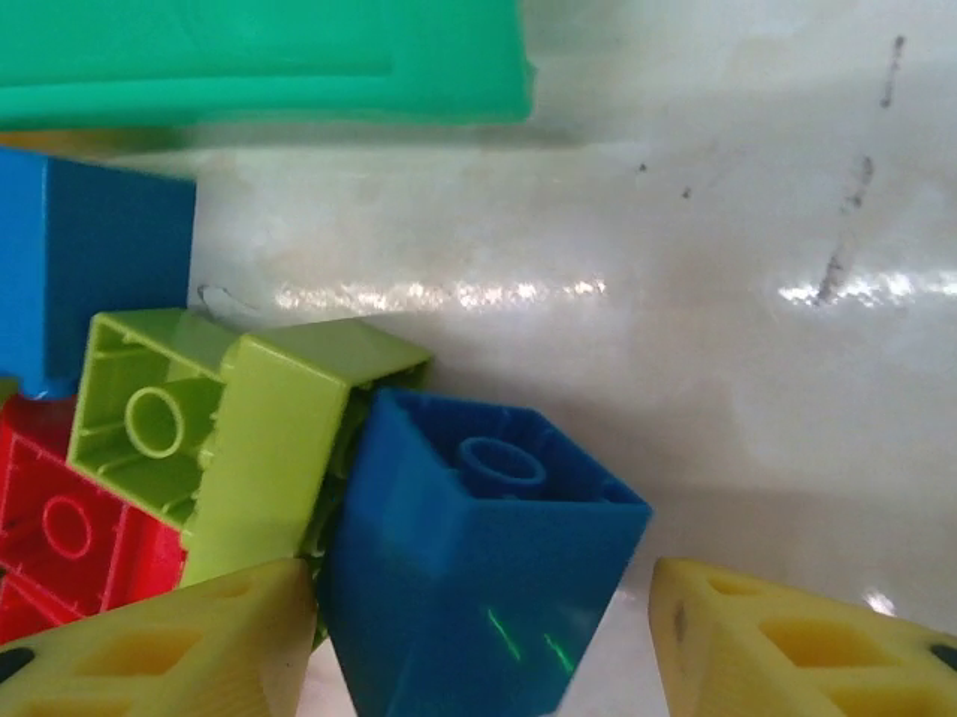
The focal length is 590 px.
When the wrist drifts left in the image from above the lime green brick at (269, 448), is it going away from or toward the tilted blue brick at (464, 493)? Away from.
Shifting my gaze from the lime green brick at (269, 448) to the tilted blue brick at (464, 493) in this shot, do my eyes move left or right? Right.
